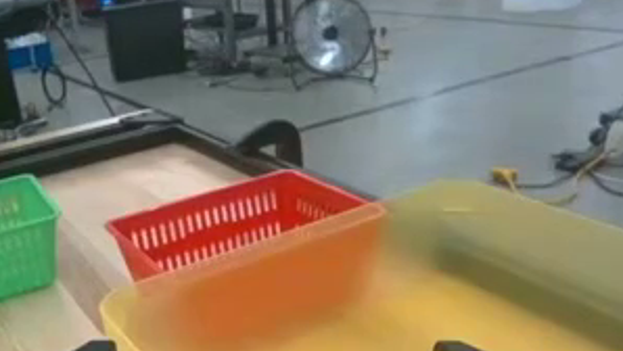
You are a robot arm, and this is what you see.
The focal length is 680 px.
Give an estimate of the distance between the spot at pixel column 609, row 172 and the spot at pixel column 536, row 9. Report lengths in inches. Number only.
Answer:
102.5
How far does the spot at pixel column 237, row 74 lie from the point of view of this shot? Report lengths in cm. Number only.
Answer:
500.5
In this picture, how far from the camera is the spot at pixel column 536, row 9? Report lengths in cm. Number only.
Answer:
529.5
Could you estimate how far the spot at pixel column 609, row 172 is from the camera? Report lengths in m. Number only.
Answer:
2.998
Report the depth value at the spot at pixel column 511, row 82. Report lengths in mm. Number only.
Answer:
4272
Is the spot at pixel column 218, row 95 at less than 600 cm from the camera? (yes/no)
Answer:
Yes.
